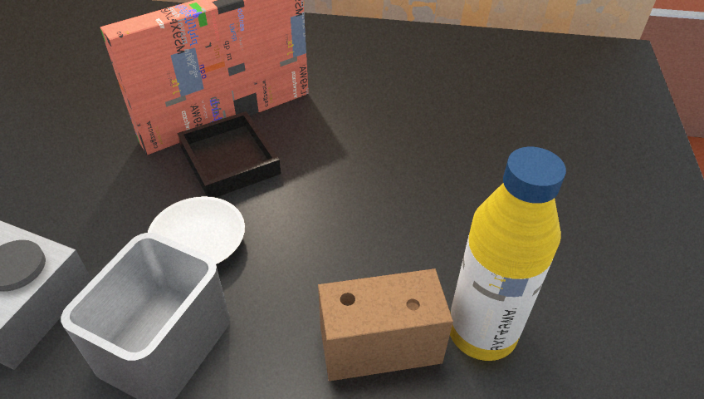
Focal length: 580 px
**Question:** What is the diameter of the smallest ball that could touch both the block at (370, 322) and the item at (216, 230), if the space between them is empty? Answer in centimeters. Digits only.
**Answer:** 9

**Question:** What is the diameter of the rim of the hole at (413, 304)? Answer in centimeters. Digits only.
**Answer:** 1

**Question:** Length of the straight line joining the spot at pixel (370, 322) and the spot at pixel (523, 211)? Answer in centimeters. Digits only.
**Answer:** 12

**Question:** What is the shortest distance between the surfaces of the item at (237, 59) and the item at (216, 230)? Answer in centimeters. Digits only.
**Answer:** 9

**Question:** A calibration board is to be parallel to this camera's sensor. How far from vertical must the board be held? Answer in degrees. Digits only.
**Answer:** 47

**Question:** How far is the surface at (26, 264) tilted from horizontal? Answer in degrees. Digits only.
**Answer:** 0

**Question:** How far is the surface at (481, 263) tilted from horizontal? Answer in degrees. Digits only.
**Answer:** 89

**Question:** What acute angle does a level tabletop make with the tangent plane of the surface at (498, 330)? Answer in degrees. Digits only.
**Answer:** 90

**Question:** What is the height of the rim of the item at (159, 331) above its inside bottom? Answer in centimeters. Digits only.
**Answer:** 6

